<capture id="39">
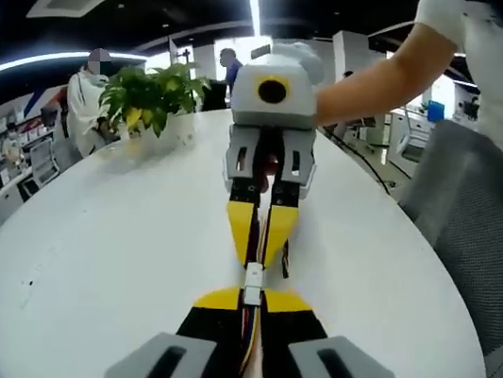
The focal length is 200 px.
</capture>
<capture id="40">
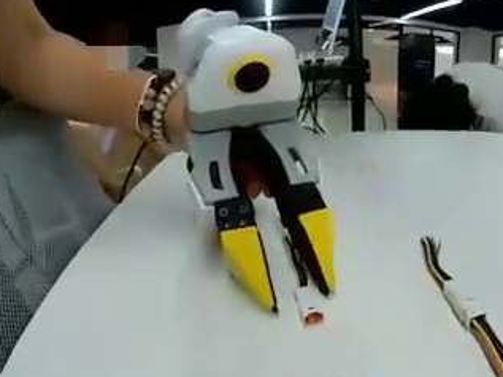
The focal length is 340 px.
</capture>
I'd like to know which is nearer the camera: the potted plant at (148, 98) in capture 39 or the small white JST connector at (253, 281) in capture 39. The small white JST connector is in front.
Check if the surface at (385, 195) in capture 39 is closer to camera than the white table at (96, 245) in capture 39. No
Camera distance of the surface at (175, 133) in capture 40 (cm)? 27.2 cm or so.
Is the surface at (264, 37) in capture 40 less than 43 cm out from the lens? Yes
